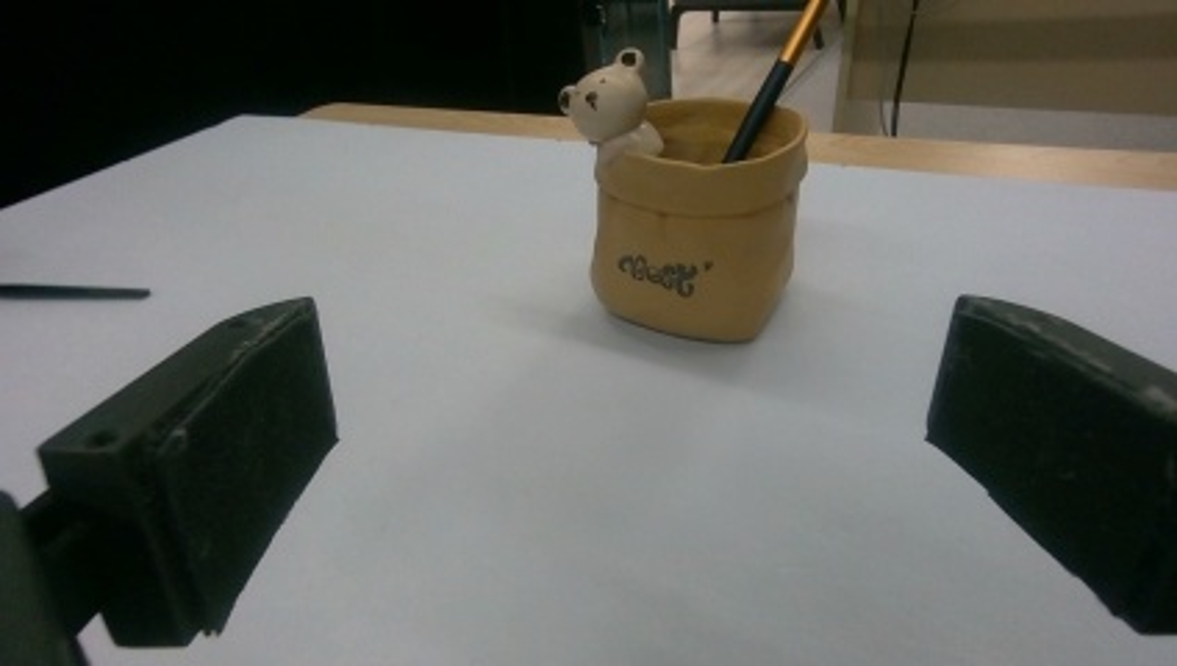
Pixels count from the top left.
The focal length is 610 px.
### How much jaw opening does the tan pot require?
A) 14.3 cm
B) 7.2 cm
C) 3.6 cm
B

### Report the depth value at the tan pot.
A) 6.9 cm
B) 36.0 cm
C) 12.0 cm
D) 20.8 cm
D

